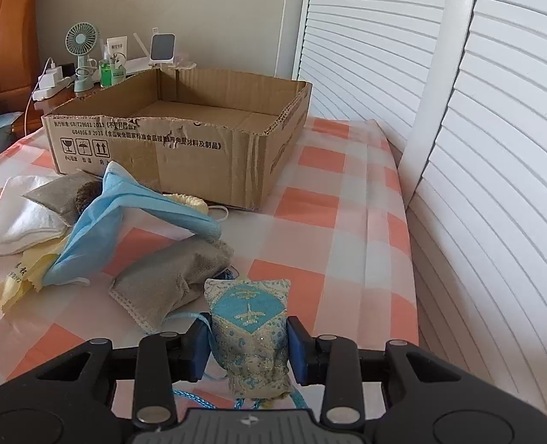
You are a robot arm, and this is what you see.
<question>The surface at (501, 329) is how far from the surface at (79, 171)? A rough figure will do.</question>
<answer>18 in</answer>
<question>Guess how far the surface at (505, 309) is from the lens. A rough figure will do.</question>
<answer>10 in</answer>
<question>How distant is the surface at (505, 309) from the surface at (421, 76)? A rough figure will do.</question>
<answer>13 in</answer>
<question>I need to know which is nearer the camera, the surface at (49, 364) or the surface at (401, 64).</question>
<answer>the surface at (49, 364)</answer>
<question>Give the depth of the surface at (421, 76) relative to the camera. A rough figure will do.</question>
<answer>15 in</answer>
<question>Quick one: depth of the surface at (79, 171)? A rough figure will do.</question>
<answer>11 in</answer>
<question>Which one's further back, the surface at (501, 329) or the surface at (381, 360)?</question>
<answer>the surface at (501, 329)</answer>
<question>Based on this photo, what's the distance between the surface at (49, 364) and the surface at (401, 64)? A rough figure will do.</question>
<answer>21 in</answer>
